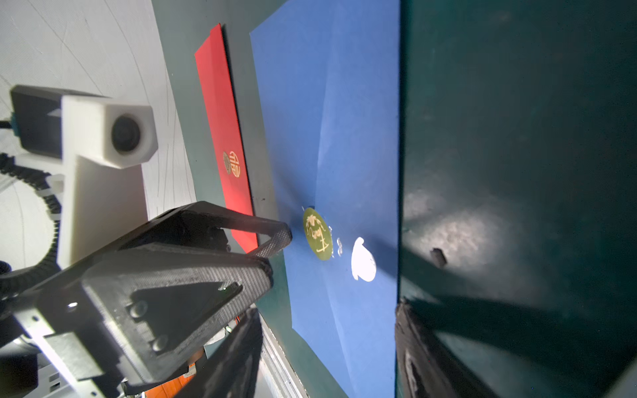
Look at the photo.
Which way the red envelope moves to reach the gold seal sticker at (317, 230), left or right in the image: right.
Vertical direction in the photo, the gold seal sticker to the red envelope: up.
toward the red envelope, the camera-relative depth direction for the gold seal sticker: farther
